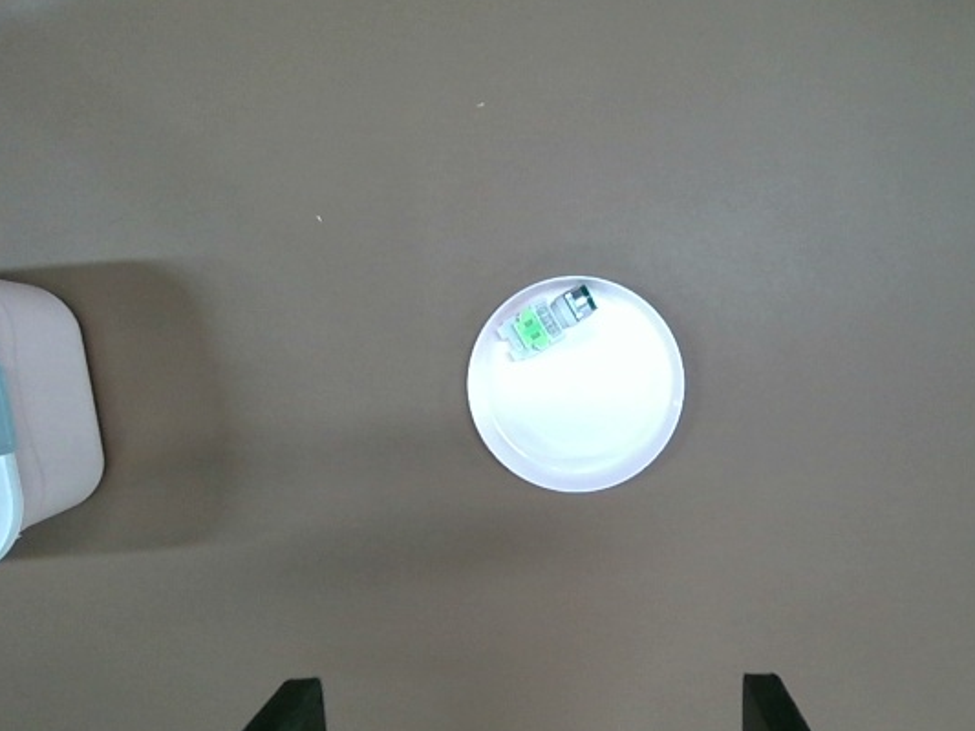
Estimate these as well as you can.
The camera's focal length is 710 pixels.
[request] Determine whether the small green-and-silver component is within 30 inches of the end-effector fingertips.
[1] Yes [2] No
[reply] 1
